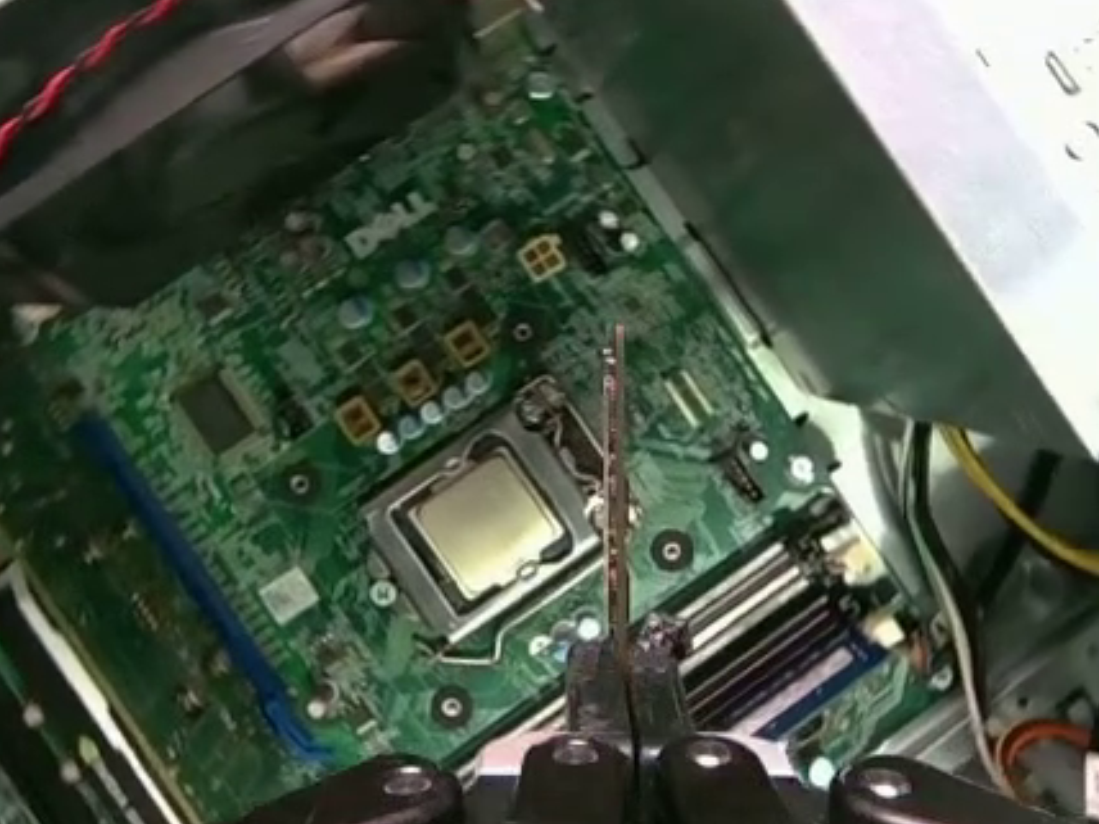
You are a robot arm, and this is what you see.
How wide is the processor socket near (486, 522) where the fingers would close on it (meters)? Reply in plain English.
The real width of the processor socket near (486, 522) is roughly 0.058 m.
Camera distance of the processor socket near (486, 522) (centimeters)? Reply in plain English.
Looking through the camera, the processor socket near (486, 522) is about 28.0 cm away.
